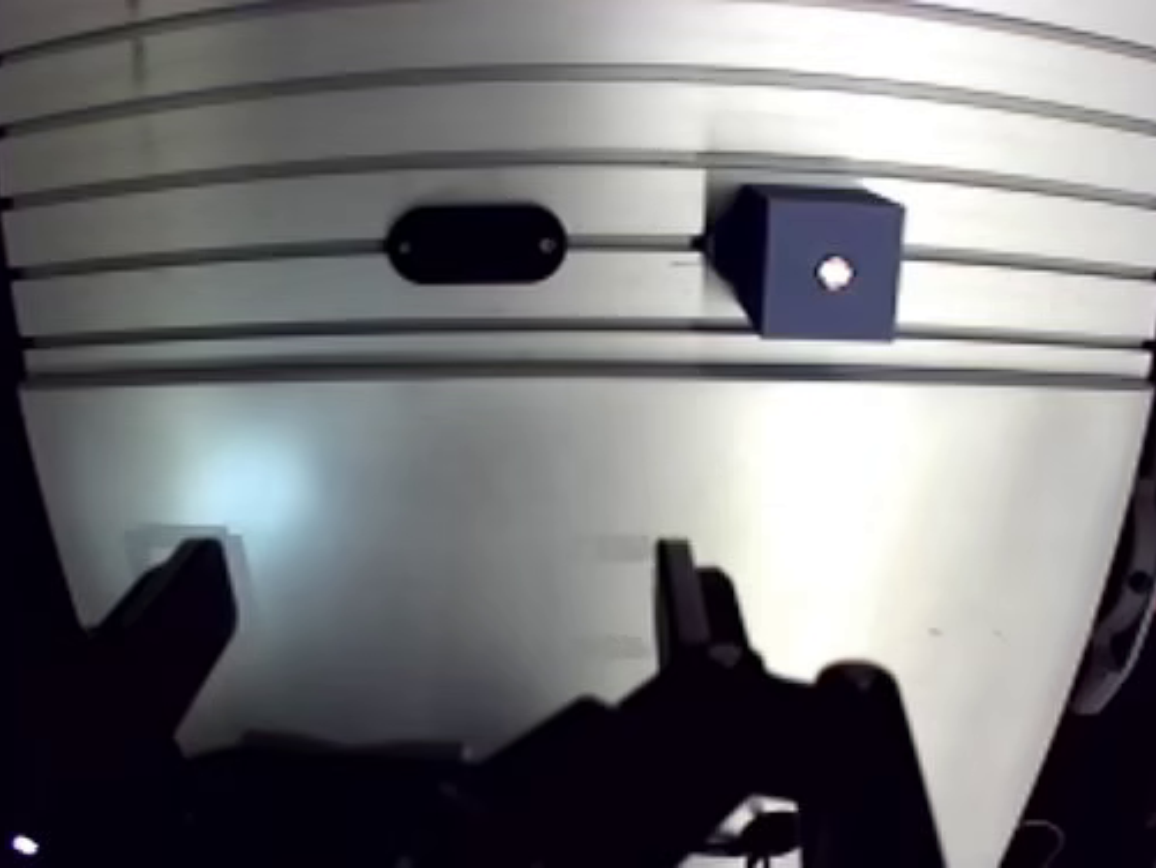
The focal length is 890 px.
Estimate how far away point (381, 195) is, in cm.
49.2
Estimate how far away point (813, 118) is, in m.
0.474
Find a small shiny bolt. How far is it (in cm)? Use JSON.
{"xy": [834, 273], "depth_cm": 44.1}
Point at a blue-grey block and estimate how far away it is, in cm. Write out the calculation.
Position in the image: (790, 227)
Opposite edges: (802, 338), (807, 188)
Size in the image = sqrt((807 - 802)**2 + (338 - 188)**2) = 150 px
Physical size ~ 7.9 cm
Distance = focal length * physical size / size in the image = 890 * 7.9 / 150 = 46.9 cm
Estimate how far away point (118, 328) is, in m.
0.522
